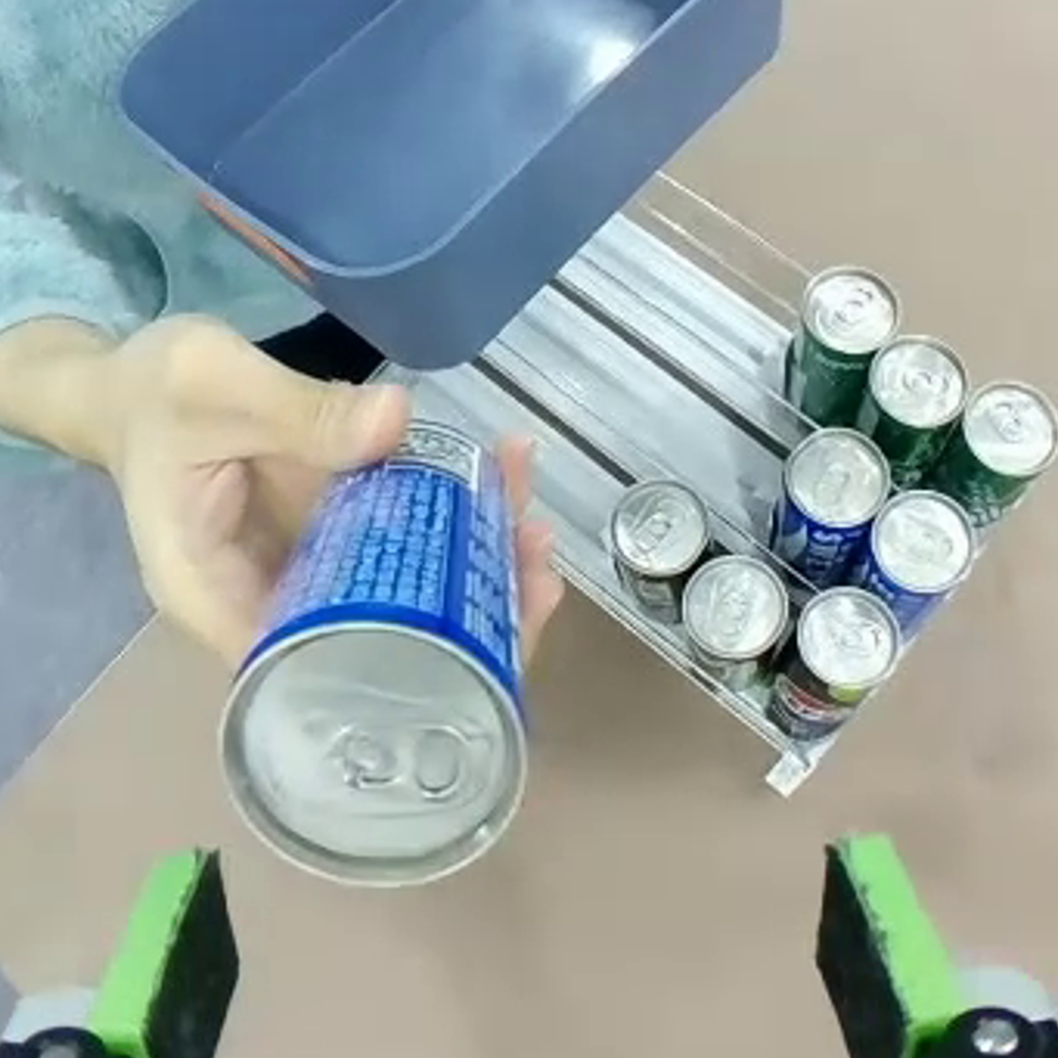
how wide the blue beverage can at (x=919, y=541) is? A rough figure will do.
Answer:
about 6 centimetres
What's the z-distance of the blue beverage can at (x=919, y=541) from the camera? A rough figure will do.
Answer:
about 52 centimetres
